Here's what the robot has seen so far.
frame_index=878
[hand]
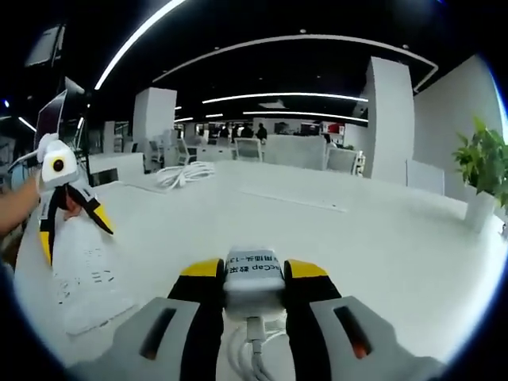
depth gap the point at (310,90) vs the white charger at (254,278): 3.7 m.
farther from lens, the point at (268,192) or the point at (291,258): The point at (268,192).
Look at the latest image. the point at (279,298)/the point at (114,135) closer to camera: The point at (279,298).
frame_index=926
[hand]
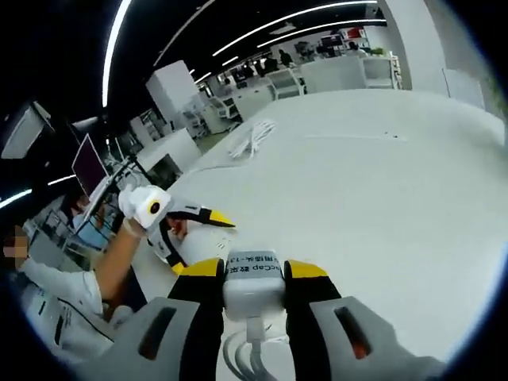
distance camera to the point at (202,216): 0.3 m.
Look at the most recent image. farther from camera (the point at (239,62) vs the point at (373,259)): The point at (239,62).
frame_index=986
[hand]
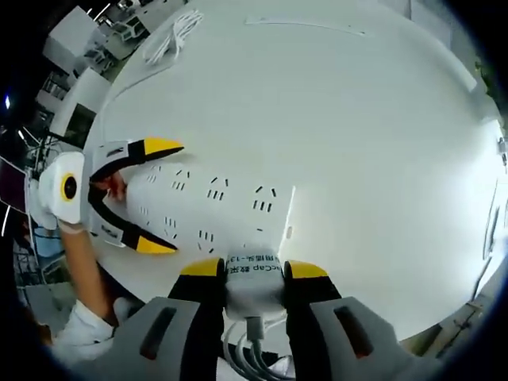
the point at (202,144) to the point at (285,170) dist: 0.1 m.
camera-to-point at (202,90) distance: 0.2 m.
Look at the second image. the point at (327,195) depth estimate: 0.3 m.
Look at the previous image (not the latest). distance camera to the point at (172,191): 0.6 m.
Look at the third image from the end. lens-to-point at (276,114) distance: 4.6 m.
